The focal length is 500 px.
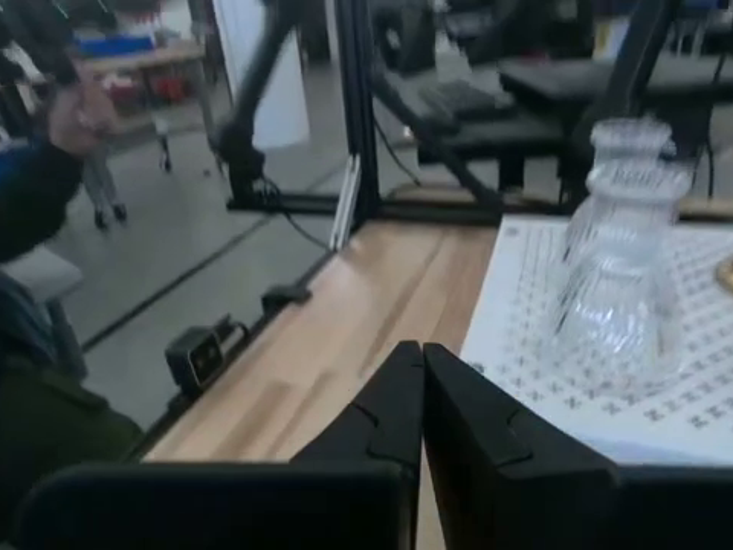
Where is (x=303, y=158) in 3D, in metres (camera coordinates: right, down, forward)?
(-0.463, -0.855, 3.656)

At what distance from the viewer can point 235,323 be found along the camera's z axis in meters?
0.536

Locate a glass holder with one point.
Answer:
(626, 260)

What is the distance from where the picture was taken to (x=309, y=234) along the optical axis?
0.806 meters

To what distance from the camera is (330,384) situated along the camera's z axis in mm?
463

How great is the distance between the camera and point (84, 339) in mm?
1979

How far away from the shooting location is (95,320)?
2.105 meters

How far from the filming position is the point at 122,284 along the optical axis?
2.372m

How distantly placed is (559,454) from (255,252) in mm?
2594

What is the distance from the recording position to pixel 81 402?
766 millimetres

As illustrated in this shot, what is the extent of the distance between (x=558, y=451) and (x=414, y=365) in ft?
0.110

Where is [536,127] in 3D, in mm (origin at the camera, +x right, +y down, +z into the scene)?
(339, -293, 980)

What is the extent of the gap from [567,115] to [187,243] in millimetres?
2262

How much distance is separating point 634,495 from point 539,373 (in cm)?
20.7

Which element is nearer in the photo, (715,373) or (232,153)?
(715,373)

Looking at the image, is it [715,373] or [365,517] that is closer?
[365,517]

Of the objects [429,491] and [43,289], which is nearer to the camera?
[429,491]

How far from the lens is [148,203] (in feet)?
11.160
